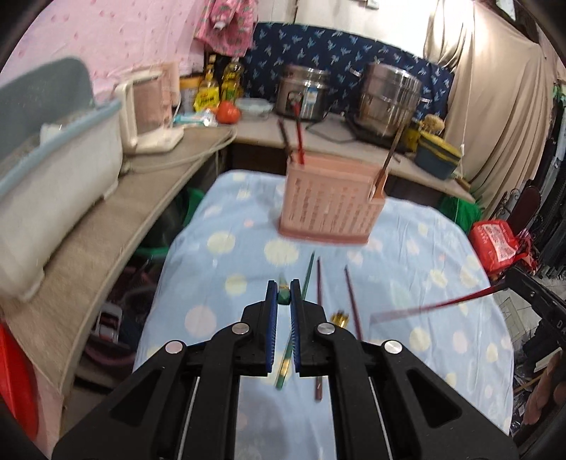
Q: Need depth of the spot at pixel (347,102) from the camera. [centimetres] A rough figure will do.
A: 107
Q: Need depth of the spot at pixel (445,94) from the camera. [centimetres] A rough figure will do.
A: 80
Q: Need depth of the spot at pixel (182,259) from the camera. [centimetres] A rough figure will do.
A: 34
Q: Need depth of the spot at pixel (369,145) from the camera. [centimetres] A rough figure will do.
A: 82
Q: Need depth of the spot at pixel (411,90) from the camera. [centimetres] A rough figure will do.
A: 63
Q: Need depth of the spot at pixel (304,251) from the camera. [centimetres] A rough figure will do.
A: 39
